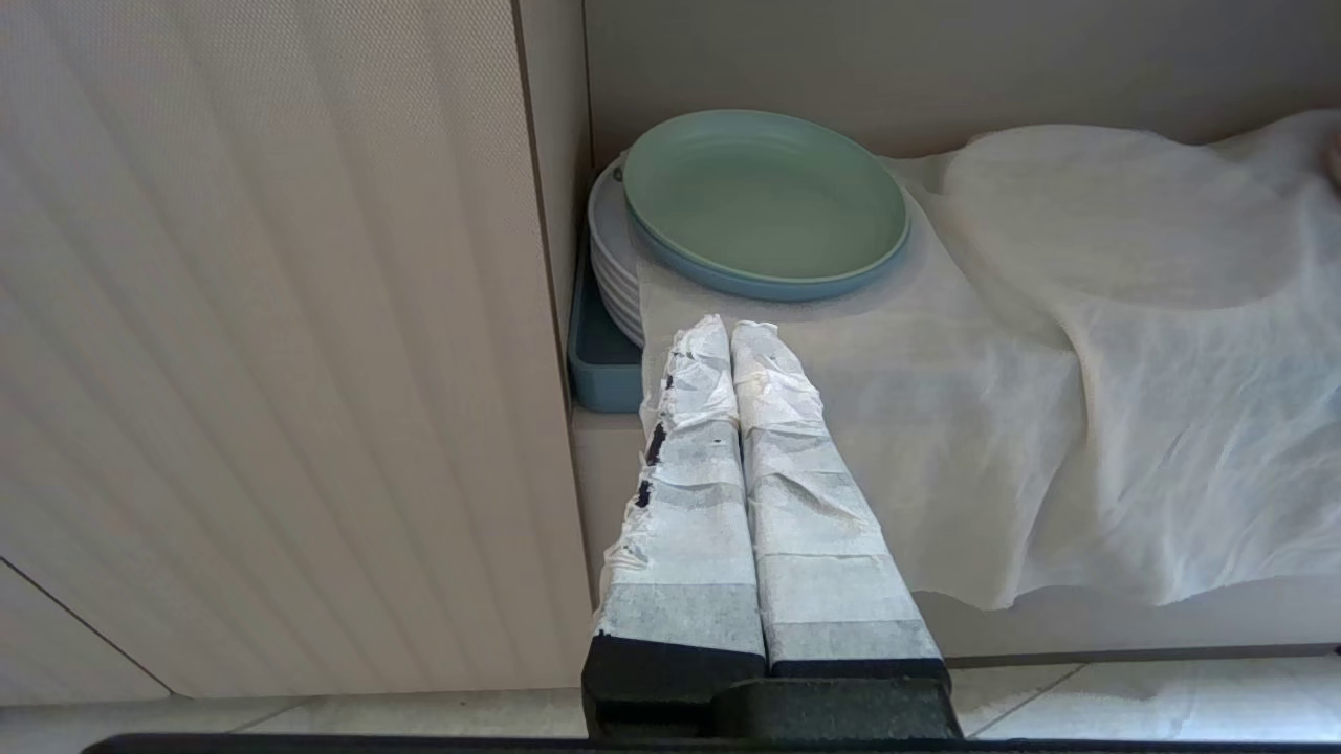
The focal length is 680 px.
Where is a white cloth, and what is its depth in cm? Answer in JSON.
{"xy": [1077, 378], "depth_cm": 42.1}
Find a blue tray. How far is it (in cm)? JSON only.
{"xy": [602, 352], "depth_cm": 41.1}
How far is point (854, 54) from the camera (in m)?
0.60
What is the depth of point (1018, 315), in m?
0.43
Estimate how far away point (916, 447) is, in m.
0.44
